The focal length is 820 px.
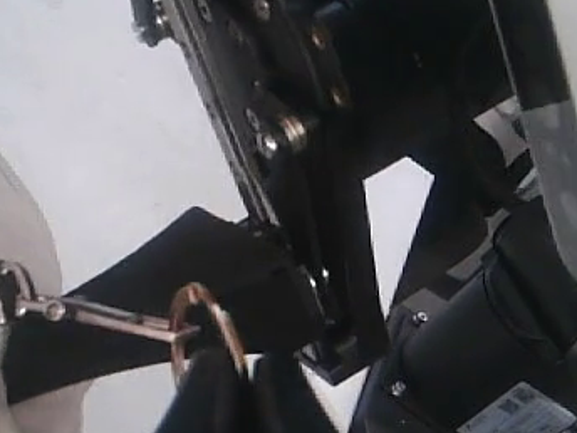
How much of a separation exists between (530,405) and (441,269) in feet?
2.176

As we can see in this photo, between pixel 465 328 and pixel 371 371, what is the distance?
69 millimetres

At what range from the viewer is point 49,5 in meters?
0.627

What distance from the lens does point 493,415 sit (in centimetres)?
50.3

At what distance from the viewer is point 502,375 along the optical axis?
486 millimetres

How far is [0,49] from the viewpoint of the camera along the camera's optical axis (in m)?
0.559

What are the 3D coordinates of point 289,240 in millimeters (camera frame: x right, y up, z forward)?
(0, -5, 176)

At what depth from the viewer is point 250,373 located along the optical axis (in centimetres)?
10.8

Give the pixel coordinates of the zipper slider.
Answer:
[19,287]

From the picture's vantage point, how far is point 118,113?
579 millimetres

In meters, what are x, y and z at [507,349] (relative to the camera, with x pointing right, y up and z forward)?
(0.122, -0.074, 0.477)

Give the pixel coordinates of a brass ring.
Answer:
[202, 328]

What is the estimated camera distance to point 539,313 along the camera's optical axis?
18.20 inches

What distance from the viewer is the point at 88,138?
544 millimetres

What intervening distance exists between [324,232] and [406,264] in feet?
1.581
